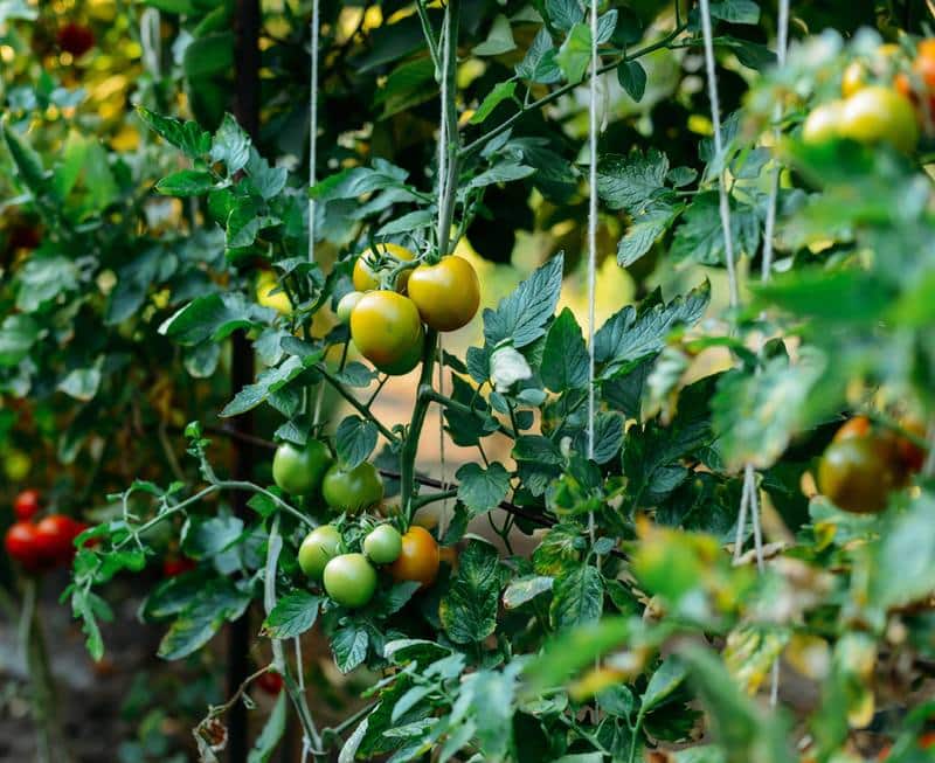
Query: Say which is nearer to the lens: the tomato at <859, 473> or the leaf stem at <563, 91>.
A. the leaf stem B. the tomato
Result: B. the tomato
Query: Is the vertical trellis string at <321, 386> or the ripe yellow tomato at <388, 331> the nearer one?
A. the ripe yellow tomato B. the vertical trellis string
Result: A. the ripe yellow tomato
Query: Give me the range from the camera to the orange tomato at <417, 557>.
A. 2.12 m B. 1.33 m C. 0.84 m D. 3.36 m
Result: B. 1.33 m
Query: Tell me how far into the scene the white support string at <442, 230> sits, measured from the camera.
A. 1.32 m B. 0.77 m C. 0.26 m D. 0.44 m
Result: A. 1.32 m
Query: The white support string at <442, 230> and the leaf stem at <563, 91>: distance?
A. 0.46 m B. 0.16 m C. 0.10 m D. 0.27 m
Result: B. 0.16 m
Query: Next, the distance between the ripe yellow tomato at <388, 331> and the orange tomato at <417, 557>.
A. 0.14 m B. 0.21 m
Result: B. 0.21 m
